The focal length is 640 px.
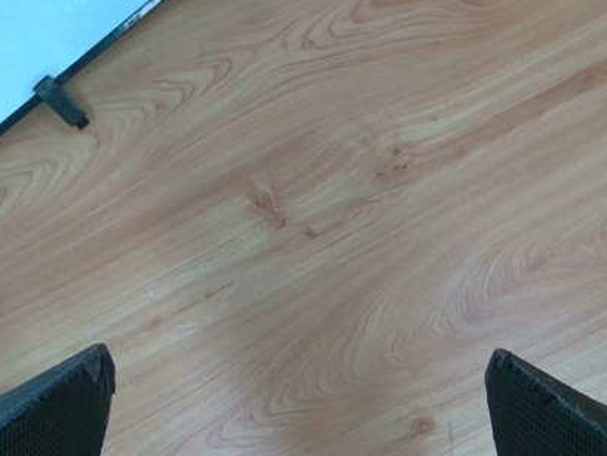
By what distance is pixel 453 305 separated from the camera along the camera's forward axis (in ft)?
1.343

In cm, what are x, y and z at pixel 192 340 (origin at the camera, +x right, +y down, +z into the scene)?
(-7.1, 7.2, 40.1)

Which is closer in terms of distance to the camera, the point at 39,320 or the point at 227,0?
the point at 39,320

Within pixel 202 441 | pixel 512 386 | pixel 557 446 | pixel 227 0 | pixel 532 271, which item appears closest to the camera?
pixel 557 446

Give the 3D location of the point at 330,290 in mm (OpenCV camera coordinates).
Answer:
(17, 40, 409)

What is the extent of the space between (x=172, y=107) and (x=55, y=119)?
0.077 meters

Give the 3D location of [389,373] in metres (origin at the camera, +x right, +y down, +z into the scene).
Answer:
(0.054, 0.093, 0.400)

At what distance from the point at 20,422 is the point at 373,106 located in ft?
1.189

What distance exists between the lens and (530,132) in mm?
431

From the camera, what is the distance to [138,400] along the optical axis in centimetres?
39.3

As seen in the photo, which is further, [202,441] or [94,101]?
[94,101]

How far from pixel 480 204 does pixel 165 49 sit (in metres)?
0.231

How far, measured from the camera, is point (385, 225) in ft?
1.370

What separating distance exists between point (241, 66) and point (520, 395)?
0.350 metres

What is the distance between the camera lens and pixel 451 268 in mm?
414

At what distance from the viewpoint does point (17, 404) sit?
0.338ft

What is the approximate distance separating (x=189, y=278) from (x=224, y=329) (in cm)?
3.9

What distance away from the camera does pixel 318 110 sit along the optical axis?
0.430 metres

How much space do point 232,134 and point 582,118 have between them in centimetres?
23.3

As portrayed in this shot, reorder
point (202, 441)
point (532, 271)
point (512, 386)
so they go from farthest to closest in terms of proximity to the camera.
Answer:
point (532, 271)
point (202, 441)
point (512, 386)

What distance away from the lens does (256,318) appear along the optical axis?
404 millimetres

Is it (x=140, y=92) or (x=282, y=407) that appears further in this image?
(x=140, y=92)

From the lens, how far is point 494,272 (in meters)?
0.414
